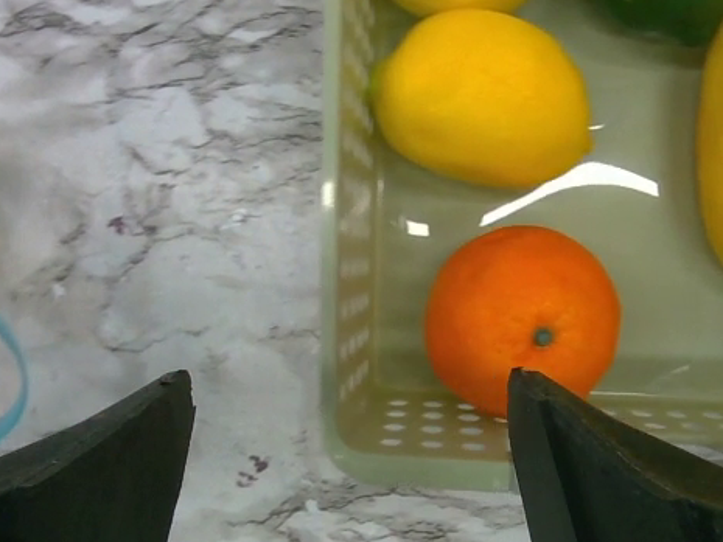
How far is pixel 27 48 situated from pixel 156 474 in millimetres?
264

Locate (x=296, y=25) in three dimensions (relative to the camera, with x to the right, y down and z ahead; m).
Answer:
(-0.030, -0.113, 0.288)

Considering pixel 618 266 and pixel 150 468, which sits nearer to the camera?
pixel 150 468

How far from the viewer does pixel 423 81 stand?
22.1cm

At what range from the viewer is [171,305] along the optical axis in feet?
0.984

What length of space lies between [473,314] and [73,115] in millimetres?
219

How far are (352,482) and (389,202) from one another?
13.6 cm

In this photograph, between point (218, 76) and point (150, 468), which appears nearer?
point (150, 468)

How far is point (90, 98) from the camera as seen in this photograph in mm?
301

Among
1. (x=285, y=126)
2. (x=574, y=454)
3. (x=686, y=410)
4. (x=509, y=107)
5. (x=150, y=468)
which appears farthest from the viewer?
(x=285, y=126)

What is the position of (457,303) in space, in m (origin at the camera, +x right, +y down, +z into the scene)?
(0.035, 0.012, 0.220)

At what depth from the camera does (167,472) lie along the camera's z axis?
0.129 m

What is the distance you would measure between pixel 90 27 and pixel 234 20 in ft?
0.232

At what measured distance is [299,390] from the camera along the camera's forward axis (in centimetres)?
29.3

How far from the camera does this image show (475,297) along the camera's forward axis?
0.706ft

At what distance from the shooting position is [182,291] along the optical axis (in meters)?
0.299

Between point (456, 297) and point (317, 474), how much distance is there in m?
0.128

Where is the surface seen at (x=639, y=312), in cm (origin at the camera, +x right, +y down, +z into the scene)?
(12.7, 1.9, 27.2)

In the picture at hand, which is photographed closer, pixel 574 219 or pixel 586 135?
pixel 586 135

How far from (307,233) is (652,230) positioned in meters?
0.157

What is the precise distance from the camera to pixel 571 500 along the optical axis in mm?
100

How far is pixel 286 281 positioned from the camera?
0.959ft

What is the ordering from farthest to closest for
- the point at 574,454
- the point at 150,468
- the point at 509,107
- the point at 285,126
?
1. the point at 285,126
2. the point at 509,107
3. the point at 150,468
4. the point at 574,454
